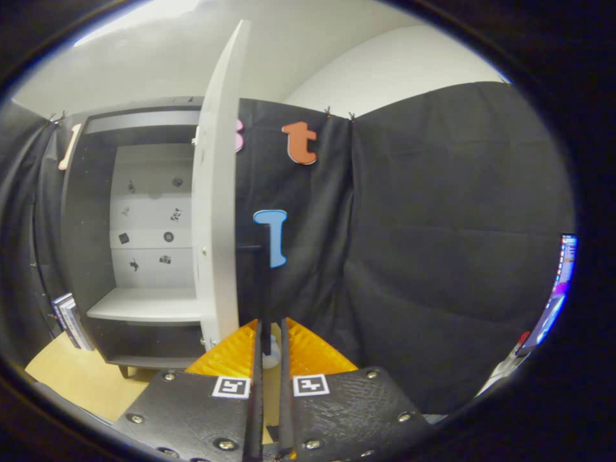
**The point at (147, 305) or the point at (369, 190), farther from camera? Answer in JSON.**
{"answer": "point at (369, 190)"}

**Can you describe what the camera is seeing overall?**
A gripper with orange fingers reaches toward a cabinet whose pale door stands open, showing a mostly empty inside with a shelf. Black cloth hangs behind it, with colourful letter shapes on it. The view is a rounded wide-angle one with dark edges.

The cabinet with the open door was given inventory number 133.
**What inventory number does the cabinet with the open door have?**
The cabinet's inventory number is 133.

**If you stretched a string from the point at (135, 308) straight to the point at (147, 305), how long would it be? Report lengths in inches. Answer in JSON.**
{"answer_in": 1.6}

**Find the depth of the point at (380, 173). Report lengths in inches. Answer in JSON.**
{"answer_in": 38.1}

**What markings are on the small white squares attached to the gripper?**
Black, blocky tag patterns

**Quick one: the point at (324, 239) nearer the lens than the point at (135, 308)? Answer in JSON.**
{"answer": false}

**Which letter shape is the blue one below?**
The blue letter shape is below the reddish-brown letter t.

